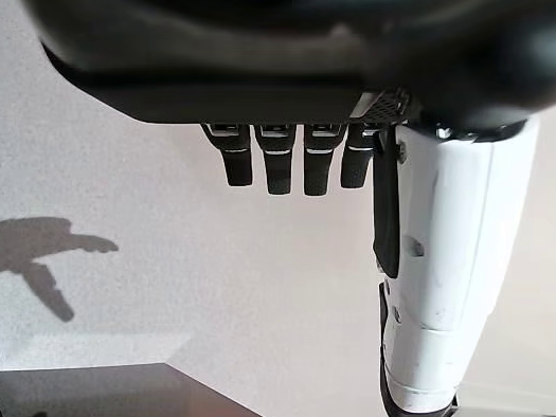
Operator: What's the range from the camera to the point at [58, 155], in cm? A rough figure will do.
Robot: Approximately 64 cm
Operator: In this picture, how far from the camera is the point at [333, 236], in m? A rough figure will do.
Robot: Approximately 1.15 m
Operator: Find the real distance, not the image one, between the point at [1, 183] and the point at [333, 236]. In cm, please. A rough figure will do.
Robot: Approximately 86 cm
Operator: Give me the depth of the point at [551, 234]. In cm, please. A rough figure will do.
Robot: Approximately 124 cm
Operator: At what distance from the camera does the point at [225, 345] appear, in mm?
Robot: Approximately 780 mm
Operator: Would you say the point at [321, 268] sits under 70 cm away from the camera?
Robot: No
